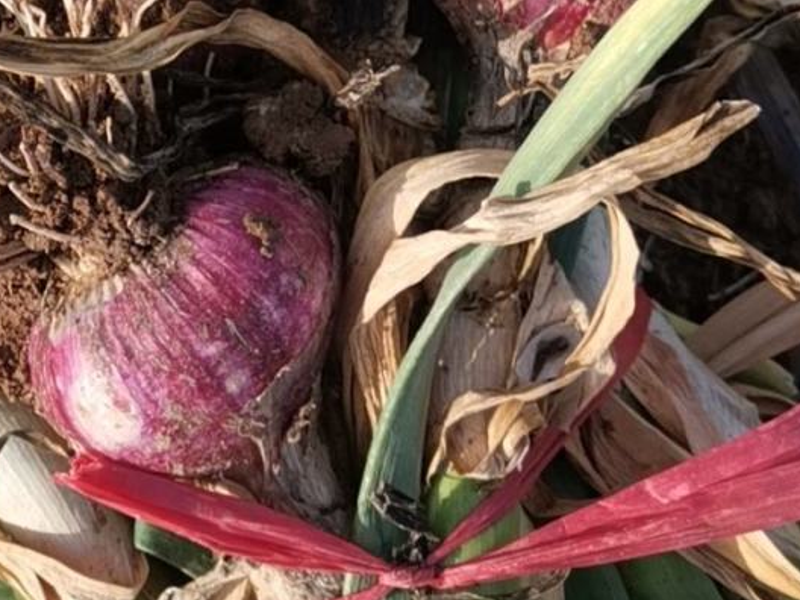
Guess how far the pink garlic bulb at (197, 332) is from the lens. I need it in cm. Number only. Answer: 43.2
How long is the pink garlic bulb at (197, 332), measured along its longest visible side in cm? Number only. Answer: 5.8
